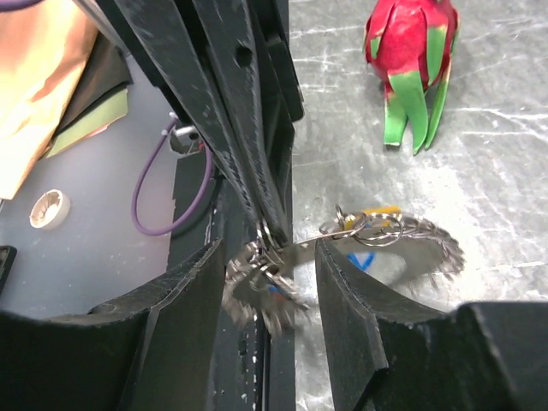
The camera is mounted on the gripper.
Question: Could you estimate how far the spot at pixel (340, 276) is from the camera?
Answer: About 9.7 cm.

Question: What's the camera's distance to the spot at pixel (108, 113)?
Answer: About 59.0 cm.

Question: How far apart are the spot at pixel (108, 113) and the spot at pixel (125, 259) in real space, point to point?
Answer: About 30.1 cm.

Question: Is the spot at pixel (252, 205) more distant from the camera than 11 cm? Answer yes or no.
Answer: Yes.

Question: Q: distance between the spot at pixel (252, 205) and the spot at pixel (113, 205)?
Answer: About 40.7 cm.

